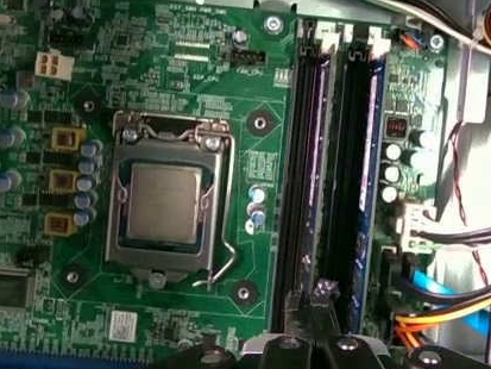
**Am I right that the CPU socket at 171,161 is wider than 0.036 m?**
Yep

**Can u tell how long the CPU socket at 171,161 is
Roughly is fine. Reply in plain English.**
It's about 0.07 m long.

